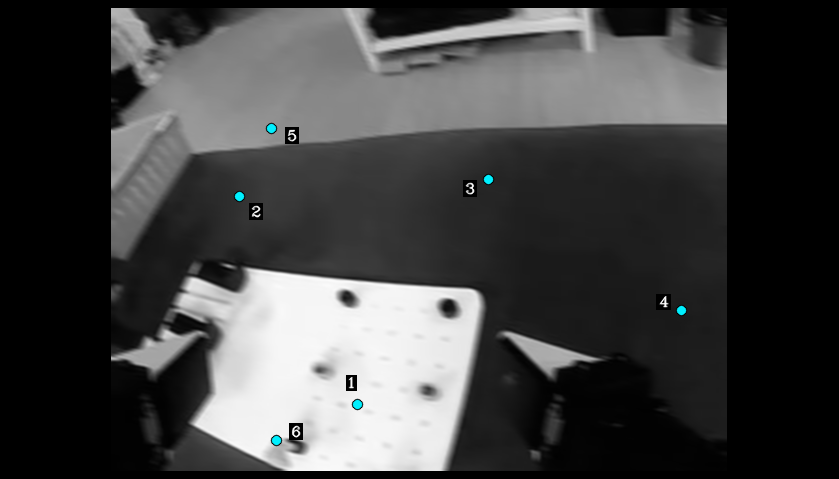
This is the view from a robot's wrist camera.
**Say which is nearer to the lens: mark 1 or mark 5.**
mark 1

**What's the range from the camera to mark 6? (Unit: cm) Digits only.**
25.0

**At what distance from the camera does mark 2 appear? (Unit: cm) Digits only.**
44.1

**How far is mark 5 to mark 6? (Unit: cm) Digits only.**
202.8

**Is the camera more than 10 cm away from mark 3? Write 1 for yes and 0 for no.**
1

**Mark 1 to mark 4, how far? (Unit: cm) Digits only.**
23.4

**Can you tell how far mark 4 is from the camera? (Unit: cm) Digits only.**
23.1

